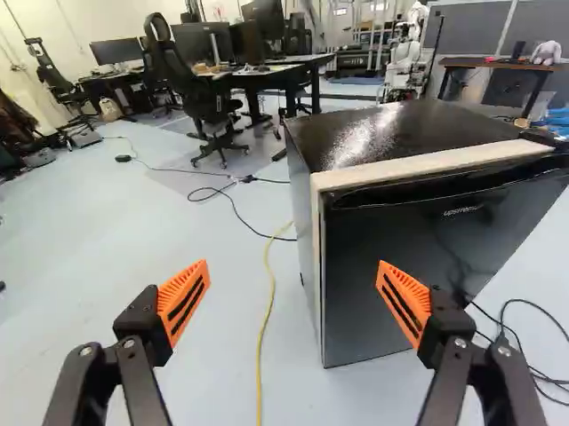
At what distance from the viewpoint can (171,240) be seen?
1438 mm

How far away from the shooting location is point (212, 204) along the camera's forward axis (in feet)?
5.632

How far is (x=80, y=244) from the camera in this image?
1495 mm

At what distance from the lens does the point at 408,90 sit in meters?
2.450

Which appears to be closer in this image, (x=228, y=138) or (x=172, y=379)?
(x=172, y=379)

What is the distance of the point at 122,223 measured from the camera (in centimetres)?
164.4

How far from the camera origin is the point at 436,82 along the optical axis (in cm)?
260.4

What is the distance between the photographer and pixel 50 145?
3.273 m

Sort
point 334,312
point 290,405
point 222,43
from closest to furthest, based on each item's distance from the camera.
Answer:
1. point 334,312
2. point 290,405
3. point 222,43

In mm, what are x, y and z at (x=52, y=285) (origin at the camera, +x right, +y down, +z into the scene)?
(-1436, 381, 1230)

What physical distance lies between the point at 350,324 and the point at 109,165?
332.2cm

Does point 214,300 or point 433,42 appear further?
point 433,42

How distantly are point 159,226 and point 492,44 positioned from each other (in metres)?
3.857

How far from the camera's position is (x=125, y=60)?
3284mm

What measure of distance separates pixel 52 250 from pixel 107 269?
2.035 feet

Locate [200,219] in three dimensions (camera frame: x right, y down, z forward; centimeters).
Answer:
(-68.9, -1.5, 158.5)

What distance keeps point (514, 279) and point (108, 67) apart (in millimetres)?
6504
